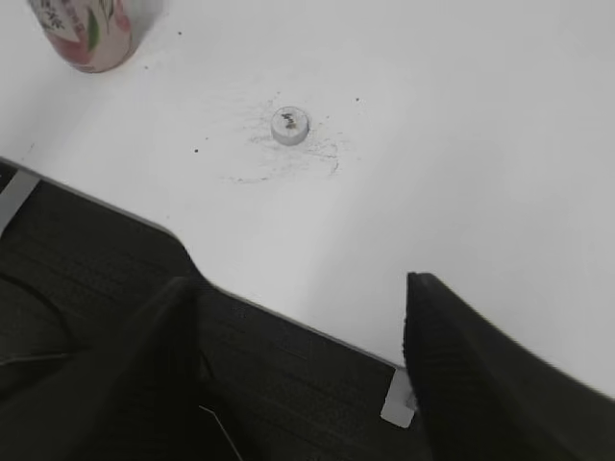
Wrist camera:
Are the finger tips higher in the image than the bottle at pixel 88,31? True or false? false
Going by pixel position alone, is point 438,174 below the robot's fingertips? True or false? false
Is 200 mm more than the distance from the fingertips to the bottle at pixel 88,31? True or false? false
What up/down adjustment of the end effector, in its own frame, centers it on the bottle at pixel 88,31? up: 50 mm
